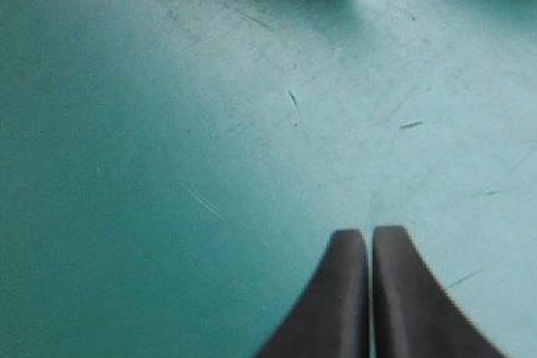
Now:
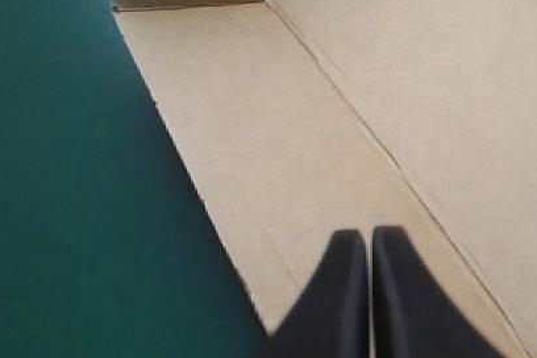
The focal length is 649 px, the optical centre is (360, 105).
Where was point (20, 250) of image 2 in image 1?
out of view
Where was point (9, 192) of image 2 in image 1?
out of view
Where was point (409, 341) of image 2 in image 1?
on the gripper
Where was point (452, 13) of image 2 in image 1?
out of view
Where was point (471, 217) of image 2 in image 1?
out of view
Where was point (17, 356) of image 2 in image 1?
out of view
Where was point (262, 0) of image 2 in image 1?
out of view
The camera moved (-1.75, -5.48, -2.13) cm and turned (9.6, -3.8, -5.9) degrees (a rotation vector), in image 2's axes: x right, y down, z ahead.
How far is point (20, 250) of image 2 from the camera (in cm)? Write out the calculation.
In image 1: out of view, so can't triangulate
Estimated depth ≈ 34.4 cm
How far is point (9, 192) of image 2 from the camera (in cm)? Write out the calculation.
In image 1: out of view, so can't triangulate
Estimated depth ≈ 36.9 cm
